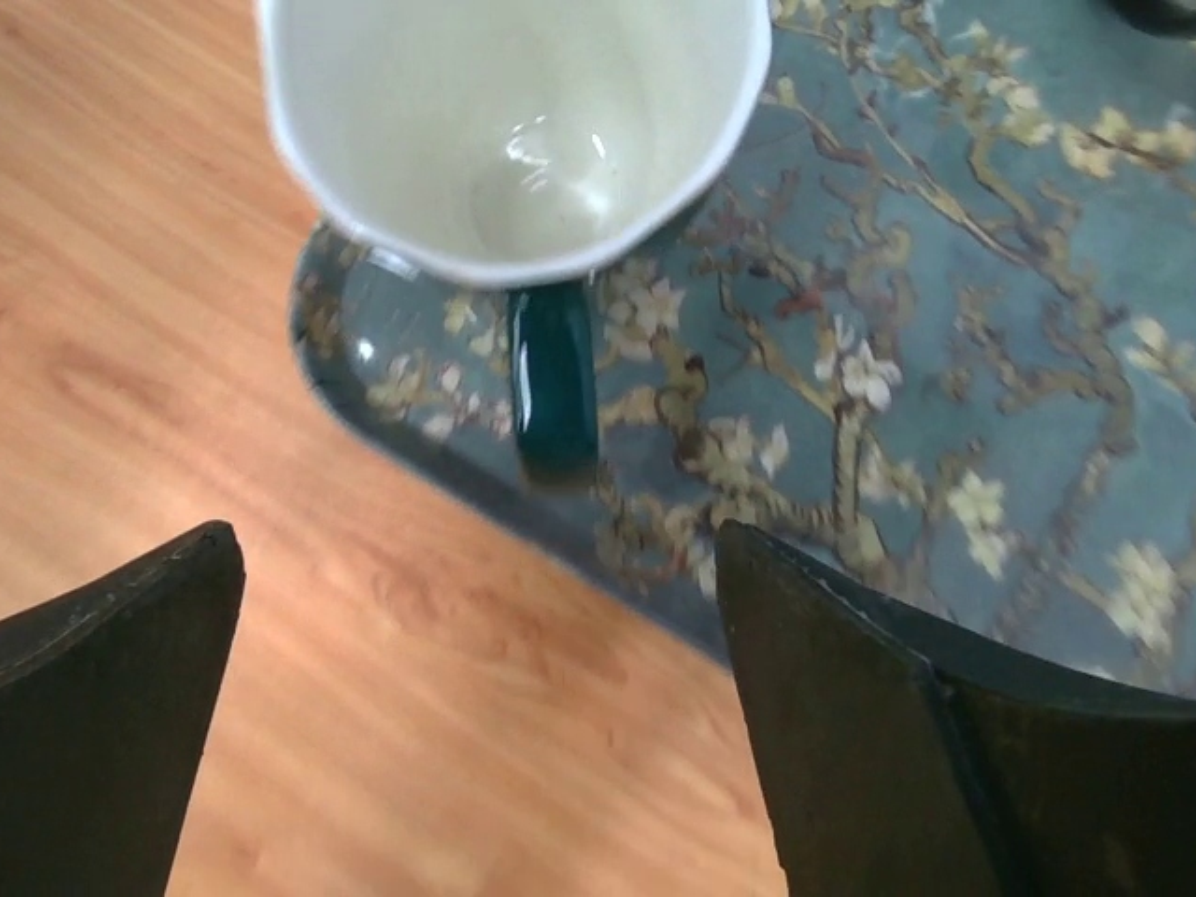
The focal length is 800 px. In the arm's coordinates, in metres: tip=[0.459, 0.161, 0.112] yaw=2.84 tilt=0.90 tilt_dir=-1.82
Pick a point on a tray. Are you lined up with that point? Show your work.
Tray: pixel (940, 344)
Going straight down, the gripper lands at: (484, 512)
Error right in the picture: about 0.130 m
Error up in the picture: about 0.046 m
Picture right, in the arm's axes = (cos(yaw), sin(yaw)) = (cos(2.84), sin(2.84)) = (-0.955, 0.297)
Picture up, in the arm's axes = (-sin(yaw), cos(yaw)) = (-0.297, -0.955)
Move = error right * picture right + error up * picture up = 0.130 * (-0.955, 0.297) + 0.046 * (-0.297, -0.955) = (-0.138, -0.005) m
New position = tip + move = (0.459, 0.161) + (-0.138, -0.005) = (0.321, 0.156) m
Length of the move = sqrt((-0.138)^2 + (-0.005)^2) = 0.138 m
Lined up (within 0.02 m)? 0.138 >= 0.02, so no
